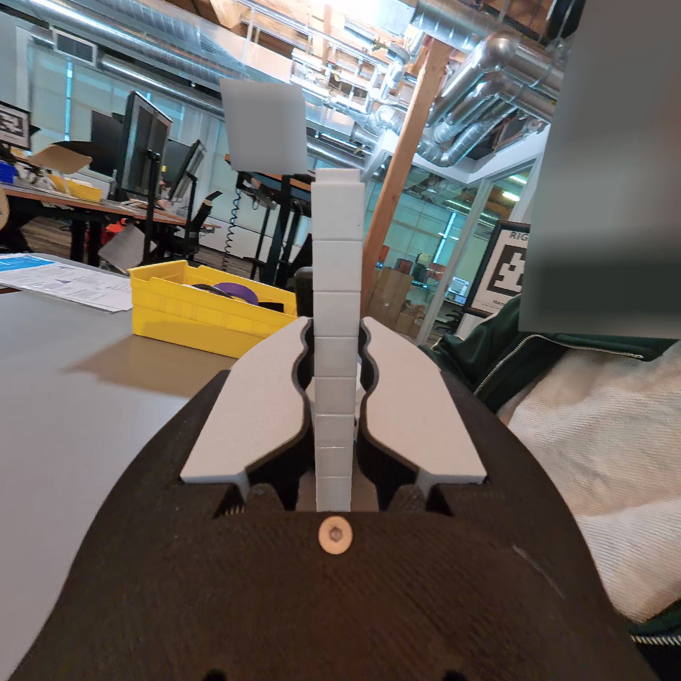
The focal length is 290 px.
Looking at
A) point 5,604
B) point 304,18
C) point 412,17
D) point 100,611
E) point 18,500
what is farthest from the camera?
point 304,18

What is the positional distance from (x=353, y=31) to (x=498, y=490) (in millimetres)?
3391

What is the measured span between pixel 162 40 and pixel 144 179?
193.82 inches

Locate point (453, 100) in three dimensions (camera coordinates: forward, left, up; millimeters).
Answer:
(2511, -993, 2105)

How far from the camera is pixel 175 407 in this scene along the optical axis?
0.328 m

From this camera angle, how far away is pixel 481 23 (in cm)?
205.9

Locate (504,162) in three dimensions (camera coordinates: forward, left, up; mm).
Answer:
(3328, -1911, 2068)

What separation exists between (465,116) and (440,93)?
332 mm

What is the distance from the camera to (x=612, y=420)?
0.778 ft

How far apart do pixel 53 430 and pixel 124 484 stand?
0.925 feet

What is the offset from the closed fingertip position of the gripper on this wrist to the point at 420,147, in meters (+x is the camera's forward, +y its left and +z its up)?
(3.533, -1.035, 2.472)

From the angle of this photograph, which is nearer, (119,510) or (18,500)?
(119,510)

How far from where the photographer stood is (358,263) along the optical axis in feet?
0.373

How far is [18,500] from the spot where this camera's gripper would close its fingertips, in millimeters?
249

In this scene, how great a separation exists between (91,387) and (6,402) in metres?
0.062

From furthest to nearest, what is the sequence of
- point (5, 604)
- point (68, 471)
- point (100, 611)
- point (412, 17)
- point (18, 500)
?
point (412, 17)
point (68, 471)
point (18, 500)
point (5, 604)
point (100, 611)

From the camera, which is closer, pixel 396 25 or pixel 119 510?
pixel 119 510

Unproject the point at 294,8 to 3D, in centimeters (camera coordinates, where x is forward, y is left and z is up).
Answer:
(330.9, 52.8, 384.7)

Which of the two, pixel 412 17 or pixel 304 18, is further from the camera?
pixel 304 18

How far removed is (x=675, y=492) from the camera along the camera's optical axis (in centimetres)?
19.2

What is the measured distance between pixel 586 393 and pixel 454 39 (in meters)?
3.021

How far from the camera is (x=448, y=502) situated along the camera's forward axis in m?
0.059

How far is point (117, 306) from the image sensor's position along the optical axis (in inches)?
20.76

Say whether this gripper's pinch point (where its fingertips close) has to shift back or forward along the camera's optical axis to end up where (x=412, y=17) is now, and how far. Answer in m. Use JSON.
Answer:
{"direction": "forward", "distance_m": 1.879}

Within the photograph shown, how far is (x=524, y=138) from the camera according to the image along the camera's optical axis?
10.114 feet

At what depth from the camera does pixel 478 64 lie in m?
2.046

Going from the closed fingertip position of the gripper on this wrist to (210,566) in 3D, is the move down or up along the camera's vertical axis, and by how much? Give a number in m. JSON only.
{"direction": "down", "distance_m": 0.046}
